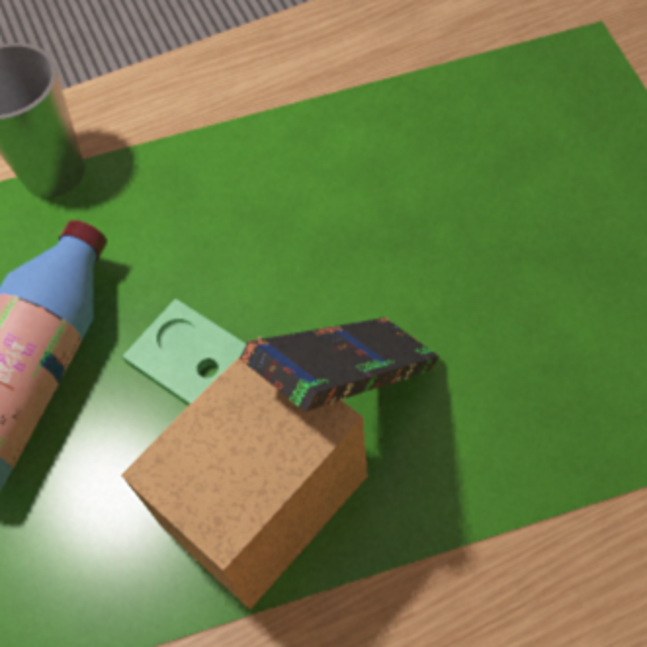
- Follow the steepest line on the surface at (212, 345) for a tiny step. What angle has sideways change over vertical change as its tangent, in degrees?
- roughly 90°
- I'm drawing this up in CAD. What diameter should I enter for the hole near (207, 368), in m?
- roughly 0.015 metres
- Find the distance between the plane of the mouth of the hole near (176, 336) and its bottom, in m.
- roughly 0.005 metres
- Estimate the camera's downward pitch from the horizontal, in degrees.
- roughly 60°
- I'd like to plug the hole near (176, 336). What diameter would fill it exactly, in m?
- roughly 0.027 metres
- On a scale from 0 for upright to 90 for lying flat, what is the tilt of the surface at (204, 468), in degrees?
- roughly 90°
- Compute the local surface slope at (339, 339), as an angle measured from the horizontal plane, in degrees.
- roughly 48°
